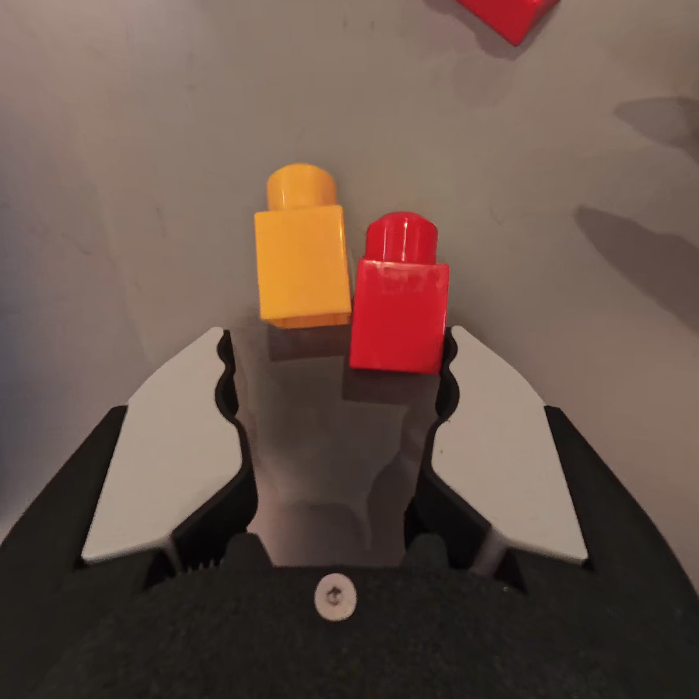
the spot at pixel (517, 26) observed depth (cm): 15
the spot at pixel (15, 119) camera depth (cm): 16
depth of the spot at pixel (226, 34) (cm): 16
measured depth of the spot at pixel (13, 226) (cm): 15
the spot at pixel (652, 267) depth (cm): 15
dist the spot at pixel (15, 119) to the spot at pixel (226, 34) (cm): 10
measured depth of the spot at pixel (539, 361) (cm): 15
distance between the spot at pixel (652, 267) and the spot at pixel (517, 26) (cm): 11
